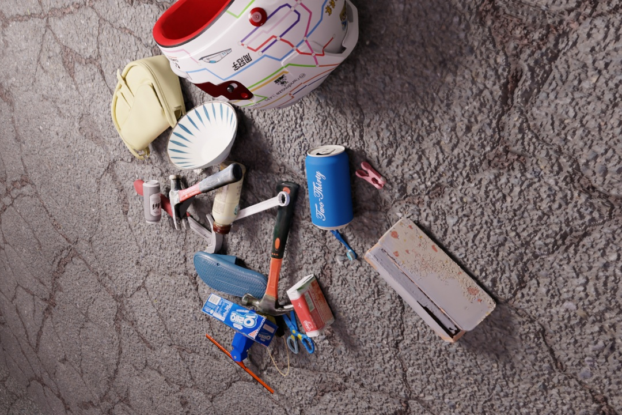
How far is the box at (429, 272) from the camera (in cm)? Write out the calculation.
Endpoints: (383, 234), (476, 326)
True size ≈ 23.5 cm
Size in the image = √((476 - 383)² + (326 - 234)²) = 131 px
Focal length ≈ 530 px
Depth = focal length · true size / size in the image = 530 · 23.5 / 131 = 95.1 cm
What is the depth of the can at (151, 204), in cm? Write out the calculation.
Endpoints: (150, 179), (154, 223)
True size ≈ 11.3 cm
Size in the image = √((154 - 150)² + (223 - 179)²) = 44 px
Depth = focal length · true size / size in the image = 530 · 11.3 / 44 = 136.1 cm
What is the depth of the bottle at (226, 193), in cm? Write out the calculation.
Endpoints: (234, 162), (221, 234)
True size ≈ 16.2 cm
Size in the image = √((234 - 221)² + (234 - 162)²) = 73 px
Depth = focal length · true size / size in the image = 530 · 16.2 / 73 = 117.6 cm
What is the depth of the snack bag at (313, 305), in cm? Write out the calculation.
Endpoints: (299, 281), (322, 332)
True size ≈ 12.1 cm
Size in the image = √((322 - 299)² + (332 - 281)²) = 56 px
Depth = focal length · true size / size in the image = 530 · 12.1 / 56 = 114.5 cm
